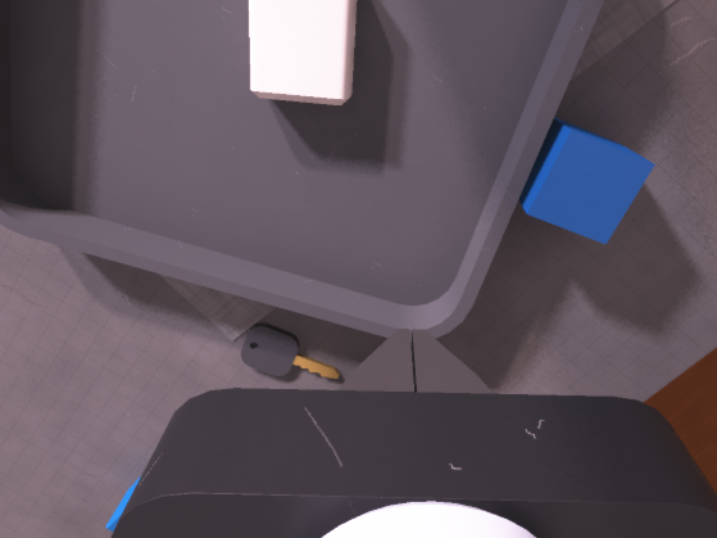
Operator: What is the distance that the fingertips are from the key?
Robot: Around 0.079 m.
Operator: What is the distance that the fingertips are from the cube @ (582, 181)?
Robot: Around 0.076 m.
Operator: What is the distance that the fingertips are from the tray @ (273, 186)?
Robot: Around 0.078 m.
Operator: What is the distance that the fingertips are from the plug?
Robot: Around 0.106 m.
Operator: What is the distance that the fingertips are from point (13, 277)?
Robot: Around 0.179 m.
